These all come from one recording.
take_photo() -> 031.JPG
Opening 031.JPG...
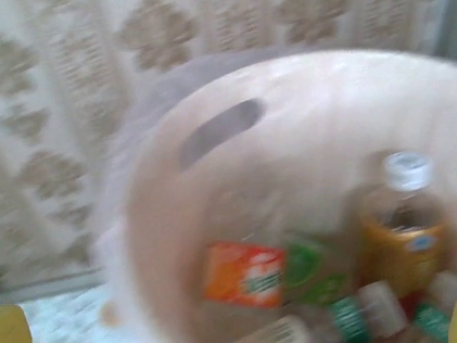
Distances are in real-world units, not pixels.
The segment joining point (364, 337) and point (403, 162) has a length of 136 mm.
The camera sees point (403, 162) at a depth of 319 mm.
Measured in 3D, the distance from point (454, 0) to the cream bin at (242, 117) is 232 mm.
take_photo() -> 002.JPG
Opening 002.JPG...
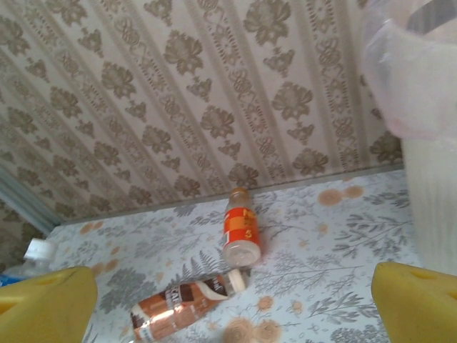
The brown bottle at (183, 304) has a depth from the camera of 382 mm.
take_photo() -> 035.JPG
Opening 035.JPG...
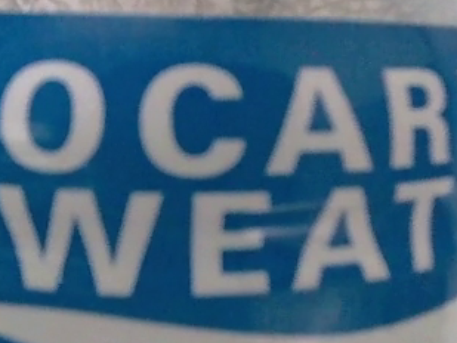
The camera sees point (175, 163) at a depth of 53 mm.
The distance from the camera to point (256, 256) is 55 mm.
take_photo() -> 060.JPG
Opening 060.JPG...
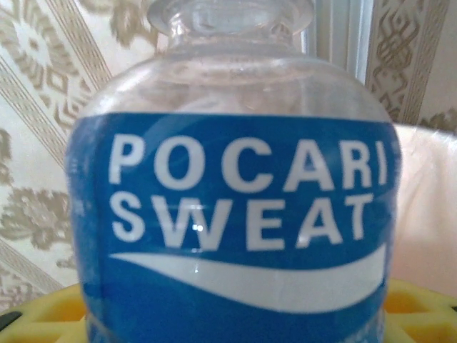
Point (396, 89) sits 222 mm from the camera.
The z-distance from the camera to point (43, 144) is 202 mm.
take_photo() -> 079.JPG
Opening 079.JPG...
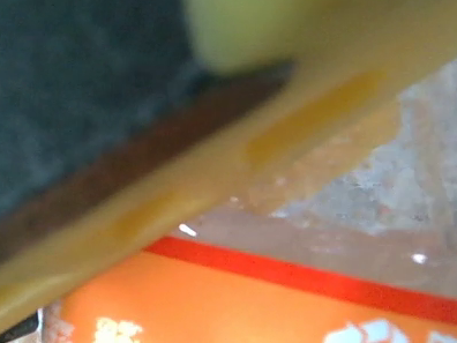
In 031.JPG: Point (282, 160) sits 370 mm from the camera.
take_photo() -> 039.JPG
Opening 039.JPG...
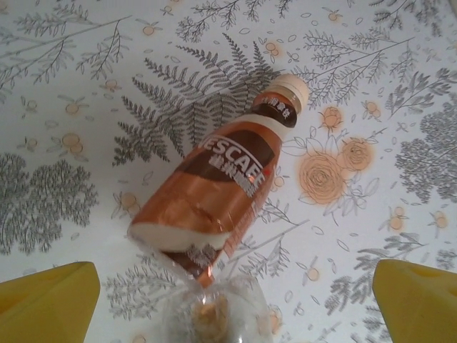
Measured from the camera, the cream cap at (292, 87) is 206 mm away.
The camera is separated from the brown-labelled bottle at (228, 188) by 152 mm.
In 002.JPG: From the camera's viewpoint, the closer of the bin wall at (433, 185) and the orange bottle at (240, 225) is the bin wall.
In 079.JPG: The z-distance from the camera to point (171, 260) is 61 mm.
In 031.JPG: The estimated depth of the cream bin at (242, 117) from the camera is 328 mm.
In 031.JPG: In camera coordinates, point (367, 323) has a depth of 323 mm.
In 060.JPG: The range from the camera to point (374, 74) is 235 mm.
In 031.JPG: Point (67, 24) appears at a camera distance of 345 mm.
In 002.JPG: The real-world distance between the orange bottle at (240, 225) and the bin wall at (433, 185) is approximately 273 mm.
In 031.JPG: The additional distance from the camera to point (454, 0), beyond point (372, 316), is 54 mm.
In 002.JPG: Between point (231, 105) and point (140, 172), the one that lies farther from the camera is point (140, 172).
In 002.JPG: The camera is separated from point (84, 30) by 450 mm.
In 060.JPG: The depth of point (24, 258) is 247 mm.
